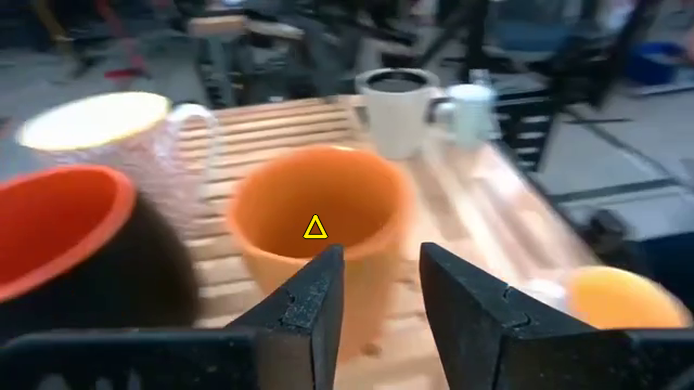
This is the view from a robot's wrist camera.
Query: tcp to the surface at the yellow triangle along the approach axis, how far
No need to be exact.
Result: 4 inches.
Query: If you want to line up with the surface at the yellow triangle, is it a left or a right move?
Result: Left.
